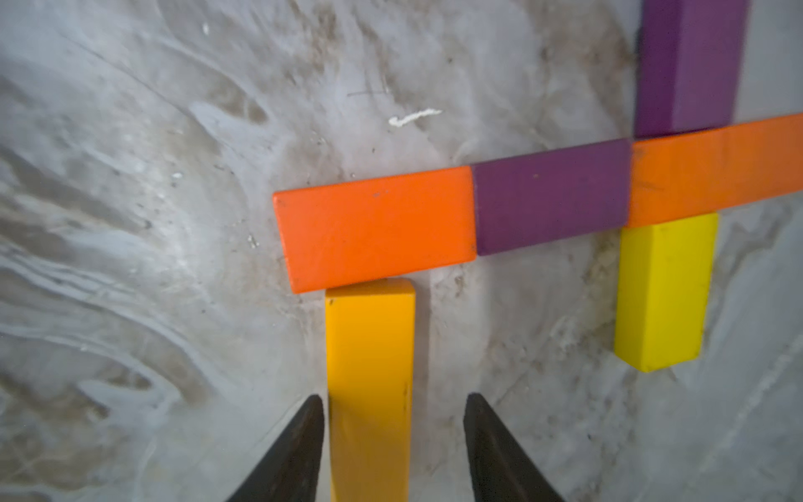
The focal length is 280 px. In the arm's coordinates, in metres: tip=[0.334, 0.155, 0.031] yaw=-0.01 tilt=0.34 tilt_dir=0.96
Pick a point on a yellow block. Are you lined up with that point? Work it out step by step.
Yellow block: at (664, 291)
Where the gripper would land: (395, 401)
Error right in the image ≈ 0.110 m
Error up in the image ≈ 0.031 m
Image right, in the arm's axes = (cos(yaw), sin(yaw)) = (cos(-0.01), sin(-0.01)) = (1.000, -0.010)
Image up, in the arm's axes = (-sin(yaw), cos(yaw)) = (0.010, 1.000)
Move = error right × image right + error up × image up = 0.110 × (1.000, -0.010) + 0.031 × (0.010, 1.000) = (0.110, 0.030) m
Target = tip + move = (0.334, 0.155) + (0.110, 0.030) = (0.444, 0.185) m
Length of the move = √(0.110² + 0.030²) = 0.114 m
Lined up (within 0.02 m)? 0.114 ≥ 0.02, so no
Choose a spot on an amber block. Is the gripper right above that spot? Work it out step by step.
Amber block: at (369, 369)
Where the gripper would land: (395, 401)
Error right in the image ≈ -0.009 m
Error up in the image ≈ 0.013 m
Image right, in the arm's axes = (cos(yaw), sin(yaw)) = (cos(-0.01), sin(-0.01)) = (1.000, -0.010)
Image up, in the arm's axes = (-sin(yaw), cos(yaw)) = (0.010, 1.000)
Move = error right × image right + error up × image up = -0.009 × (1.000, -0.010) + 0.013 × (0.010, 1.000) = (-0.009, 0.013) m
Target = tip + move = (0.334, 0.155) + (-0.009, 0.013) = (0.325, 0.168) m
Length of the move = √((-0.009)² + 0.013²) = 0.016 m
Lined up (within 0.02 m)? 0.016 < 0.02, so yes
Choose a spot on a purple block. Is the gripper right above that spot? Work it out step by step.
Purple block: at (691, 60)
Where the gripper would land: (395, 401)
Error right in the image ≈ 0.098 m
Error up in the image ≈ 0.108 m
Image right, in the arm's axes = (cos(yaw), sin(yaw)) = (cos(-0.01), sin(-0.01)) = (1.000, -0.010)
Image up, in the arm's axes = (-sin(yaw), cos(yaw)) = (0.010, 1.000)
Move = error right × image right + error up × image up = 0.098 × (1.000, -0.010) + 0.108 × (0.010, 1.000) = (0.099, 0.107) m
Target = tip + move = (0.334, 0.155) + (0.099, 0.107) = (0.433, 0.262) m
Length of the move = √(0.099² + 0.107²) = 0.146 m
Lined up (within 0.02 m)? 0.146 ≥ 0.02, so no
